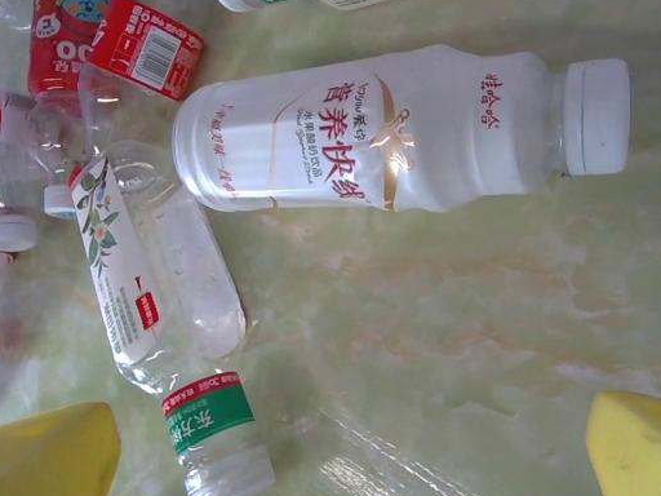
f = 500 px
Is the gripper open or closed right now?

The gripper is open, with its two yellow fingers spread wide apart.

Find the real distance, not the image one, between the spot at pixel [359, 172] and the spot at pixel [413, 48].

Roughly 101 mm

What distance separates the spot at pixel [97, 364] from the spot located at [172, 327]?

Roughly 149 mm

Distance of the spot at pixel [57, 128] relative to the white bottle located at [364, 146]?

Roughly 257 mm

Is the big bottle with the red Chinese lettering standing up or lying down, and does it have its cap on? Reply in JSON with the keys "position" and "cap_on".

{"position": "lying down", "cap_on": true}

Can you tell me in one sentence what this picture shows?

Several plastic drink bottles, including a white one and a clear one, lie on a pale green marbled surface in front of a gripper with yellow fingers.

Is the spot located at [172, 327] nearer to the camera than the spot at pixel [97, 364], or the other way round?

The spot located at [172, 327]

